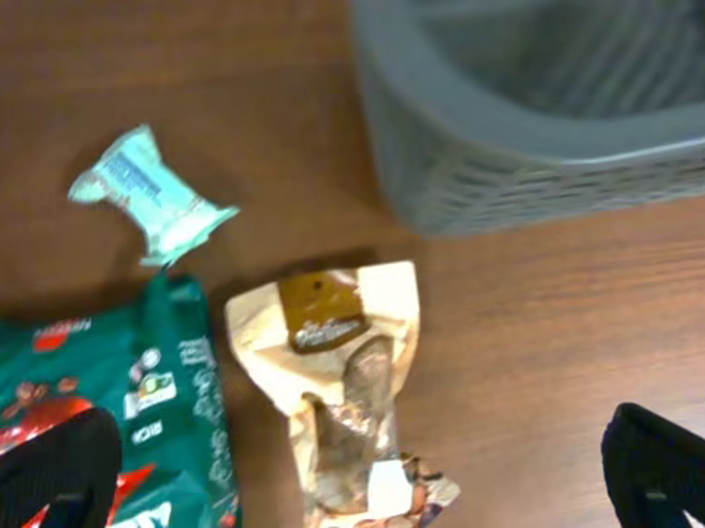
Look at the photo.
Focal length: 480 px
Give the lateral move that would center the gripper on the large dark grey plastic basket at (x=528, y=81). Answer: Estimate: 0.143 m to the right.
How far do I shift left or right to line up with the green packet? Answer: About 0.249 m to the left, I think.
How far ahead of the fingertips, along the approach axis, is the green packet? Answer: 0.178 m from the fingertips.
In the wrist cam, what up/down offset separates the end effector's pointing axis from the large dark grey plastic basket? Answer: 0.031 m up.
